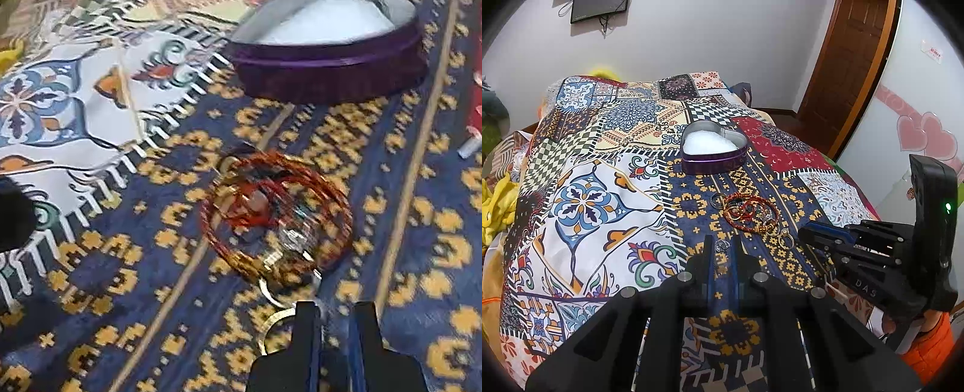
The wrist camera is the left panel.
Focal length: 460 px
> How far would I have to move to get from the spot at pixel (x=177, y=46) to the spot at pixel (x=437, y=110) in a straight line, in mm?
182 millimetres
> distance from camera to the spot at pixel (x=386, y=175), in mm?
173 millimetres
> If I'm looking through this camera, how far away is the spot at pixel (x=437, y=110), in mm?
193 millimetres
